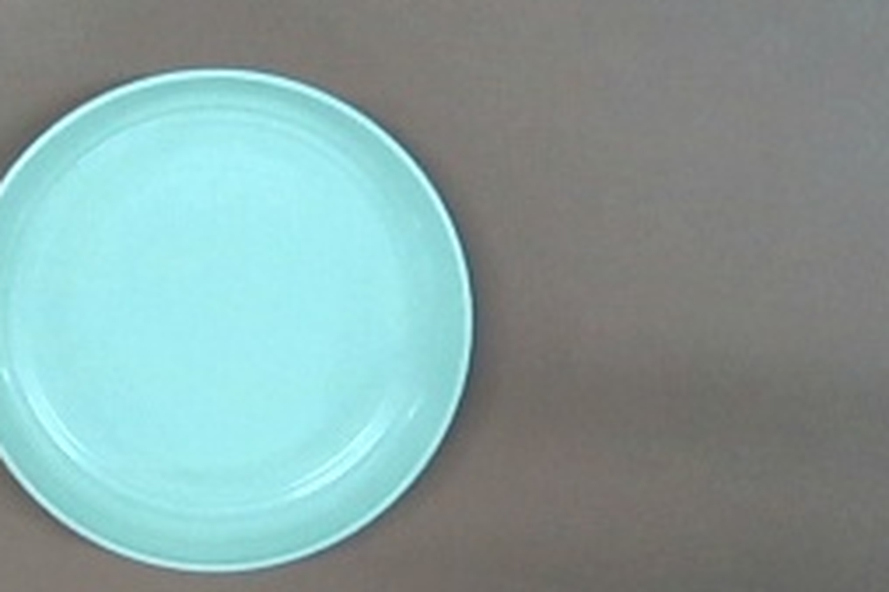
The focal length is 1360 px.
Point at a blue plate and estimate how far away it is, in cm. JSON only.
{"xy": [218, 281], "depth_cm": 53.9}
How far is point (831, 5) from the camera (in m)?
0.522
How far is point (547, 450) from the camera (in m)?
0.562
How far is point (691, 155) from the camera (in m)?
0.535
